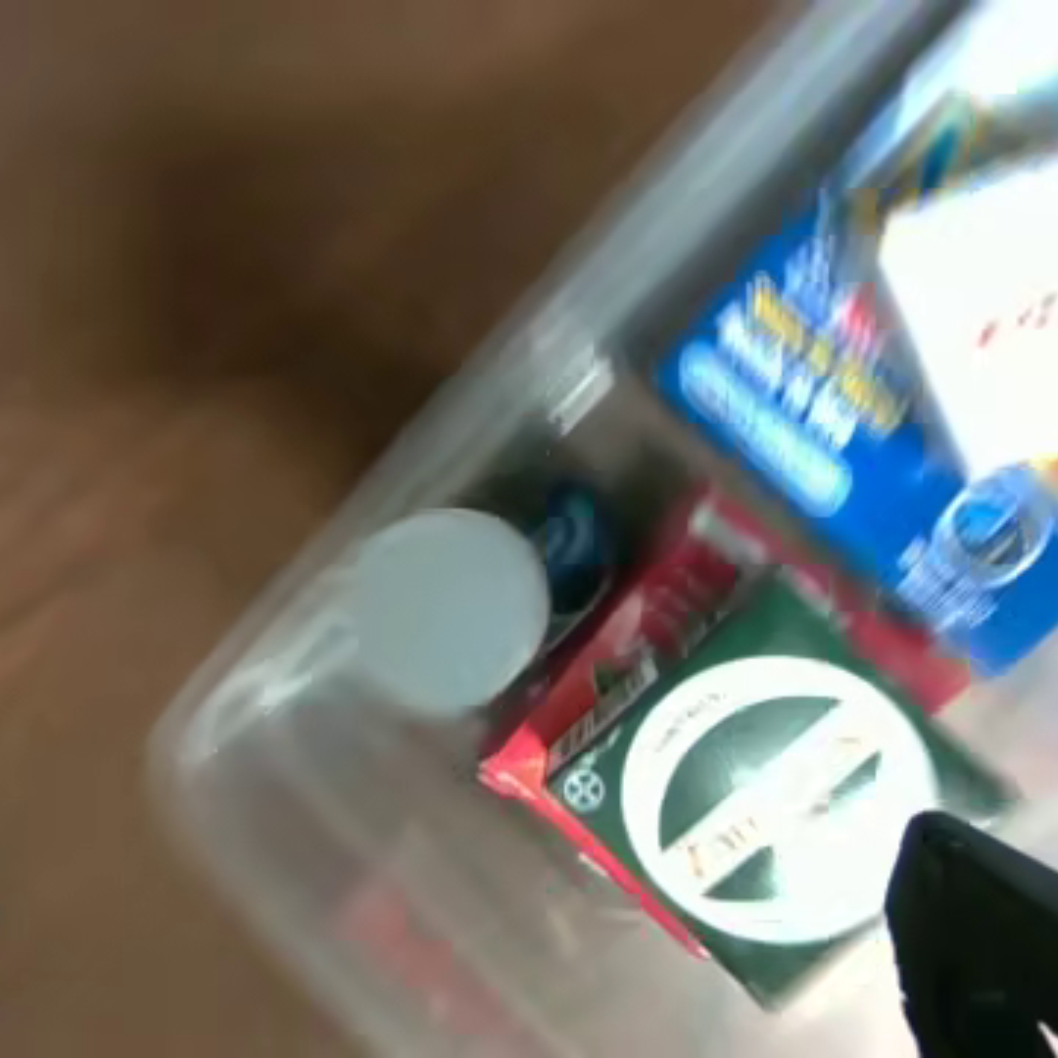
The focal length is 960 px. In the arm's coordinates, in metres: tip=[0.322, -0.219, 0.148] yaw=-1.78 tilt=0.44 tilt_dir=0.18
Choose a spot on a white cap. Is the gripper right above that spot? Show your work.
White cap: pixel (448, 606)
Where the gripper would land: (465, 735)
Error right in the picture: about -0.003 m
Error up in the picture: about 0.021 m
Picture right, in the arm's axes = (cos(yaw), sin(yaw)) = (cos(-1.78), sin(-1.78)) = (-0.208, -0.978)
Picture up, in the arm's axes = (-sin(yaw), cos(yaw)) = (0.978, -0.208)
Move = error right * picture right + error up * picture up = -0.003 * (-0.208, -0.978) + 0.021 * (0.978, -0.208) = (0.021, -0.001) m
Goal = tip + move = (0.322, -0.219) + (0.021, -0.001) = (0.343, -0.220) m
Distance to move = sqrt(0.021^2 + (-0.001)^2) = 0.021 m
Lined up (within 0.02 m)? 0.021 >= 0.02, so no
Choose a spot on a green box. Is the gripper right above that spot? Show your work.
Green box: pixel (774, 794)
Where the gripper would land: (465, 735)
Error right in the picture: about 0.054 m
Error up in the picture: about -0.019 m
Picture right, in the arm's axes = (cos(yaw), sin(yaw)) = (cos(-1.78), sin(-1.78)) = (-0.208, -0.978)
Picture up, in the arm's axes = (-sin(yaw), cos(yaw)) = (0.978, -0.208)
Move = error right * picture right + error up * picture up = 0.054 * (-0.208, -0.978) + (-0.019) * (0.978, -0.208) = (-0.030, -0.049) m
Goal = tip + move = (0.322, -0.219) + (-0.030, -0.049) = (0.292, -0.268) m
Distance to move = sqrt((-0.030)^2 + (-0.049)^2) = 0.057 m
Lined up (within 0.02 m)? 0.057 >= 0.02, so no
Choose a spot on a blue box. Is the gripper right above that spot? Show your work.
Blue box: pixel (877, 471)
Where the gripper would land: (465, 735)
Error right in the picture: about 0.080 m
Error up in the picture: about 0.043 m
Picture right, in the arm's axes = (cos(yaw), sin(yaw)) = (cos(-1.78), sin(-1.78)) = (-0.208, -0.978)
Picture up, in the arm's axes = (-sin(yaw), cos(yaw)) = (0.978, -0.208)
Move = error right * picture right + error up * picture up = 0.080 * (-0.208, -0.978) + 0.043 * (0.978, -0.208) = (0.025, -0.087) m
Goal = tip + move = (0.322, -0.219) + (0.025, -0.087) = (0.347, -0.306) m
Distance to move = sqrt(0.025^2 + (-0.087)^2) = 0.091 m
Lined up (within 0.02 m)? 0.091 >= 0.02, so no
